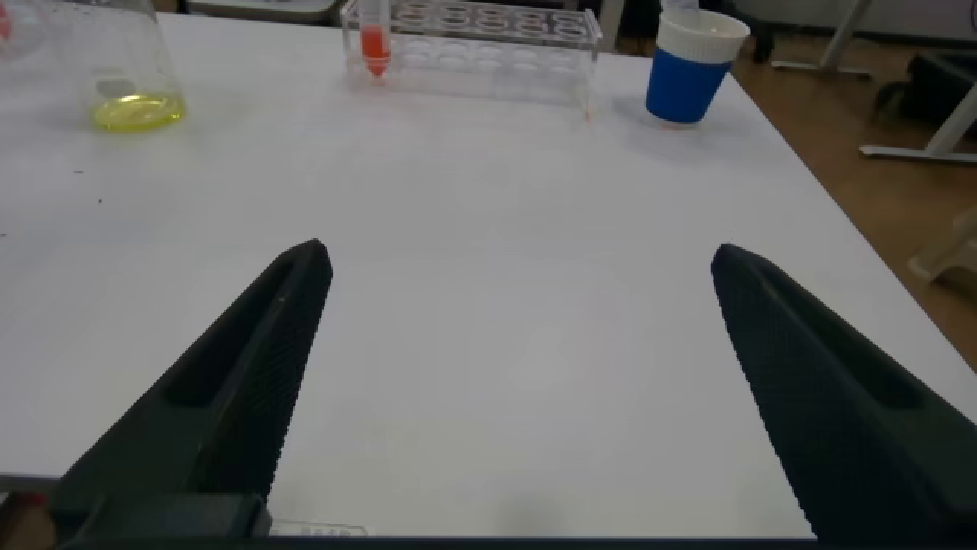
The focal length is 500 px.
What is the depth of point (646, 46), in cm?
284.6
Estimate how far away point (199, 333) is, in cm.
27.0
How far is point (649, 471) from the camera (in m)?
0.236
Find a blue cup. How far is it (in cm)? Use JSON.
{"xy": [699, 35], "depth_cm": 41.8}
